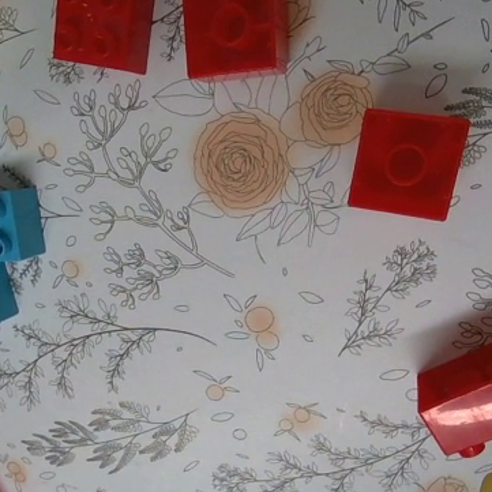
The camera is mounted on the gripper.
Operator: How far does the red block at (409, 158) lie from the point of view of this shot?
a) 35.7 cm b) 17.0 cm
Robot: b) 17.0 cm
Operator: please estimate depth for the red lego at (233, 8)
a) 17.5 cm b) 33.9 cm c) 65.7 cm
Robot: a) 17.5 cm
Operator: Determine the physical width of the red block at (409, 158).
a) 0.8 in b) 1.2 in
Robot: b) 1.2 in
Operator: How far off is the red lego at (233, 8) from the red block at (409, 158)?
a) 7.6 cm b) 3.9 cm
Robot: a) 7.6 cm
